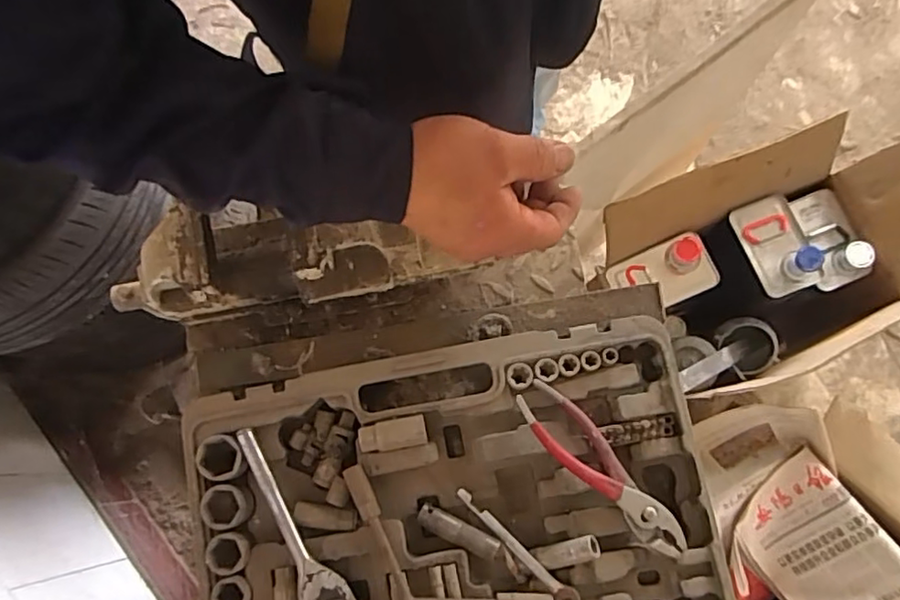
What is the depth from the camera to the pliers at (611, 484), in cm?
53.2
